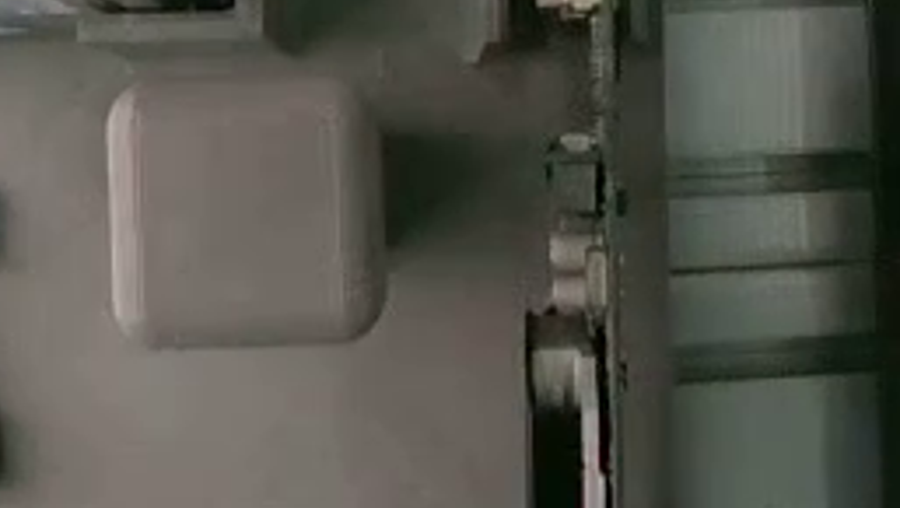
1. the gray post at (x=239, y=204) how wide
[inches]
1.2in
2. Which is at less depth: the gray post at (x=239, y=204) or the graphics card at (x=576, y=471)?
the gray post
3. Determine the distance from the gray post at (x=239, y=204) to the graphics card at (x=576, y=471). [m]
0.088m
